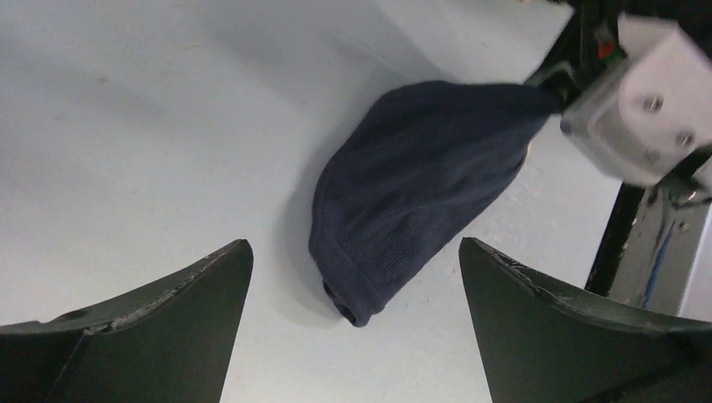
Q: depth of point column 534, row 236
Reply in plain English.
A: 0.356 m or so.
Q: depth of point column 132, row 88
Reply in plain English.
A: 0.231 m or so.
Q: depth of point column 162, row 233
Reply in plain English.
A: 0.235 m or so.
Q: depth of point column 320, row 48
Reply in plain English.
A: 0.280 m or so.
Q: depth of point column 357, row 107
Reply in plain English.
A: 0.289 m or so.
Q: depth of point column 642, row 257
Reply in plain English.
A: 0.413 m or so.
